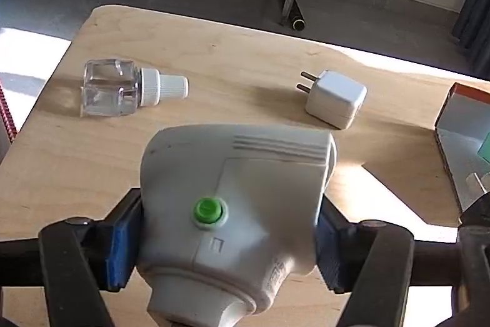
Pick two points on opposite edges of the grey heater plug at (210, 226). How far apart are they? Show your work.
Real span ≈ 4.7 cm
Endpoints: (142, 224), (316, 230)
Span in the image = √((316 − 142)² + (230 − 224)²) = 174 px
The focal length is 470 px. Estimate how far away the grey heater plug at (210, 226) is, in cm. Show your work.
Distance from the camera = focal length × real span / span in the image = 470 × 4.7 / 174 = 12.7 cm
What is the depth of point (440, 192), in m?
0.29
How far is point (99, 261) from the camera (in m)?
0.10
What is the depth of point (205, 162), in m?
0.13
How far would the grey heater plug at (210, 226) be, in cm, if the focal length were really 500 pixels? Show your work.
Distance from the camera = focal length × real span / span in the image = 500 × 4.7 / 174 = 13.5 cm
